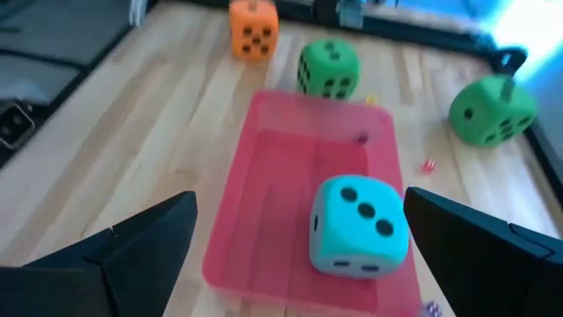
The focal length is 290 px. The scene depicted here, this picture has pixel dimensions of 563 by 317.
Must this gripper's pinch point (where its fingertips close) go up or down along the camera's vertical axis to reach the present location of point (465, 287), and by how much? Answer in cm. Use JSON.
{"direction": "down", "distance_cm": 1.7}

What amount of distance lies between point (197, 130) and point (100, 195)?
146mm

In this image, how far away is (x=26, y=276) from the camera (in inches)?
1.70

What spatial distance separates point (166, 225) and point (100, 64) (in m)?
0.508

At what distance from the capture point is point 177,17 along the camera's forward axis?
0.597 meters

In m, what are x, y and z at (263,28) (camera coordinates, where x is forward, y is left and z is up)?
(0.483, 0.028, 0.217)

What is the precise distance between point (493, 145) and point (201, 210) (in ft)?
1.463

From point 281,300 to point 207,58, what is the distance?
1.379ft

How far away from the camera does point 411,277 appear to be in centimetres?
31.2

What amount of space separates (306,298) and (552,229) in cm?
34.2

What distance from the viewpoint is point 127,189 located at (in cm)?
34.2

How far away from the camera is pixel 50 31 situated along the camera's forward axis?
53.0 cm

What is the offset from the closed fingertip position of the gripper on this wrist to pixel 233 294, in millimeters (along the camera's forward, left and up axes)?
(175, 57, -118)

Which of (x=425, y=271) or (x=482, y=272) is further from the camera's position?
(x=425, y=271)

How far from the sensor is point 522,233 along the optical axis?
6.9 centimetres

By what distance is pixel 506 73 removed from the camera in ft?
1.868

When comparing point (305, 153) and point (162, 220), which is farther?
point (305, 153)

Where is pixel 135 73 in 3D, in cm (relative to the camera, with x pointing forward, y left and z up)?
(47.2, 24.1, 13.9)

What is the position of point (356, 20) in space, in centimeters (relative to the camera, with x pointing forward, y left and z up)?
(61.4, -16.5, 29.4)

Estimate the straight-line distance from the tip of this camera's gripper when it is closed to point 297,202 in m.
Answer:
0.251

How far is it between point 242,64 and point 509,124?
0.431 m

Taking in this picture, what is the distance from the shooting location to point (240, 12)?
0.475 m

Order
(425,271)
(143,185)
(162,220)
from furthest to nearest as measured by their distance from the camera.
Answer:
1. (143,185)
2. (425,271)
3. (162,220)

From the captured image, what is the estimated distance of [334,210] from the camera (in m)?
0.262

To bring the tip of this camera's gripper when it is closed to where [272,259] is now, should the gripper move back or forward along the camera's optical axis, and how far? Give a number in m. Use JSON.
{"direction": "forward", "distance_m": 0.200}

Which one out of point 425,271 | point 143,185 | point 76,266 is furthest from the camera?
point 143,185

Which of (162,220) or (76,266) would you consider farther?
(162,220)
